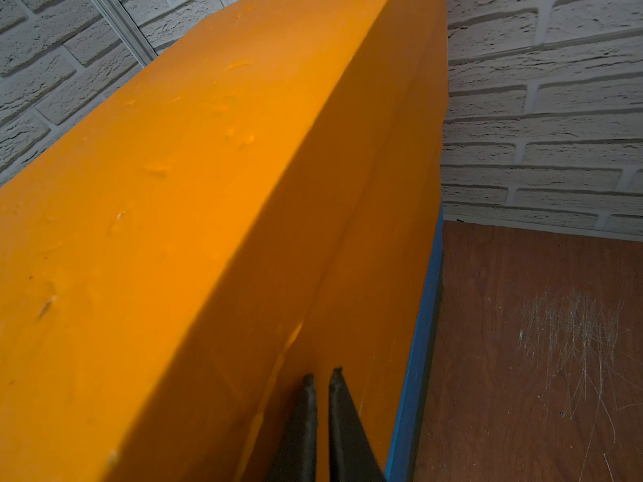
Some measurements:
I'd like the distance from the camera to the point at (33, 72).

The estimated depth of the point at (33, 72) from the camera is 20 inches.

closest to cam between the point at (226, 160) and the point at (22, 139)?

Weighing the point at (226, 160) against the point at (22, 139) for camera distance, the nearer is the point at (226, 160).

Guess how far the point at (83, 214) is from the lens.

The camera sees the point at (83, 214) at a depth of 4 inches.

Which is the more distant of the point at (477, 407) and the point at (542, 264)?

When the point at (477, 407) and the point at (542, 264) are compared by camera distance, the farther is the point at (542, 264).

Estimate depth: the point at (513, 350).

The estimated depth of the point at (513, 350) from the camera is 17 inches.

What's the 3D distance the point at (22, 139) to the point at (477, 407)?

Measured in 3D, the distance from the point at (22, 139) to the point at (477, 407) is 36 inches.

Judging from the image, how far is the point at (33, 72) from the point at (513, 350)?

The straight-line distance between the point at (33, 72) and the point at (513, 350) is 38 inches.

